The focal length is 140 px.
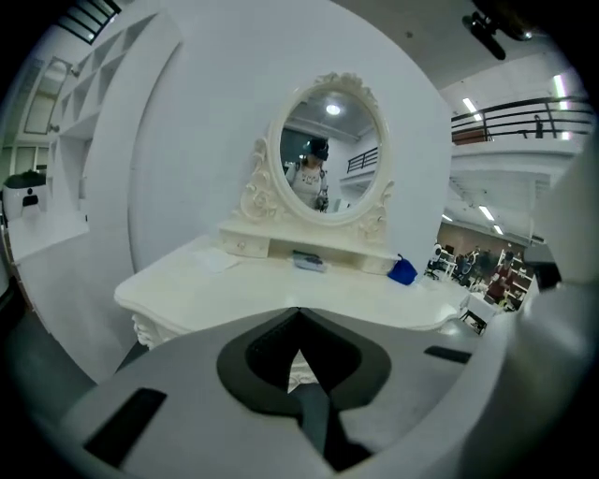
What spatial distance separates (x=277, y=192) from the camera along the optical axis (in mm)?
523

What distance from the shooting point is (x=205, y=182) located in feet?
1.638

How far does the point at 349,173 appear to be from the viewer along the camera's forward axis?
1.861ft

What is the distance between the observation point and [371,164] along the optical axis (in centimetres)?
56.5

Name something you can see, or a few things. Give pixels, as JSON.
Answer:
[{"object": "oval mirror", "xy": [329, 150]}]

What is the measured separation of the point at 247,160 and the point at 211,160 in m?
0.156

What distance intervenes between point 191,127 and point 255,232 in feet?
1.826

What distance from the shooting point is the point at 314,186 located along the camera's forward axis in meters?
0.561

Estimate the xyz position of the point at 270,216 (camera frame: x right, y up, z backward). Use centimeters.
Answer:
(-10.8, 9.3, -54.8)

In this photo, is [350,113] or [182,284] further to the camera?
[350,113]

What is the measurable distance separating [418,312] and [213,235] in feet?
2.647

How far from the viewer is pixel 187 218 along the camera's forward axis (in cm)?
52.7

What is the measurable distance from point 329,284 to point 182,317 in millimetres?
370

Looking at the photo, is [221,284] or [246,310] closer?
[246,310]

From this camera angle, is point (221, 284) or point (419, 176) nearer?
point (221, 284)

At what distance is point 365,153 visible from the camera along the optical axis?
1.812 ft

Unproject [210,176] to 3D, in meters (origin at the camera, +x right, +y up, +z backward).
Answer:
(-0.359, 0.261, -0.495)

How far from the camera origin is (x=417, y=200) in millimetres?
642
